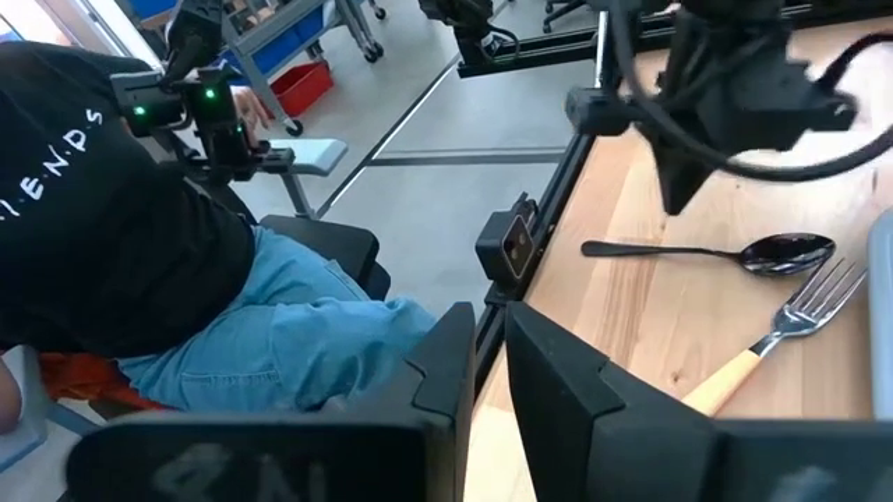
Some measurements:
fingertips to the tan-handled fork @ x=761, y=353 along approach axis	0.15 metres.
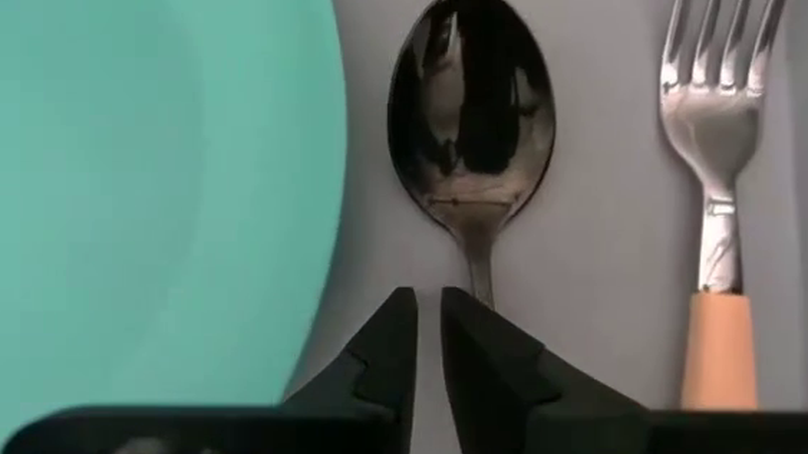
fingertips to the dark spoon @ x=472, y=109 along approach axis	0.01 metres.
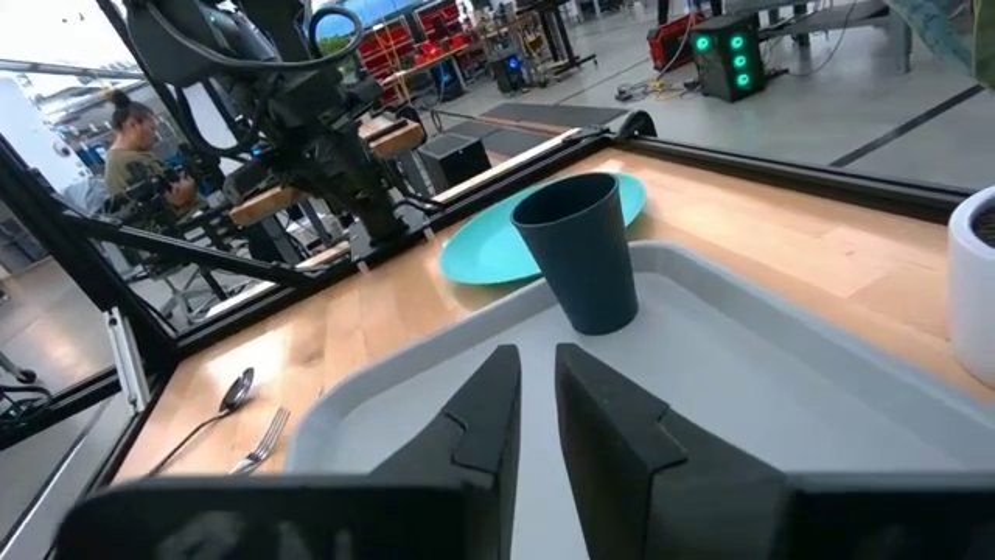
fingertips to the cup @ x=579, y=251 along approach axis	0.24 metres.
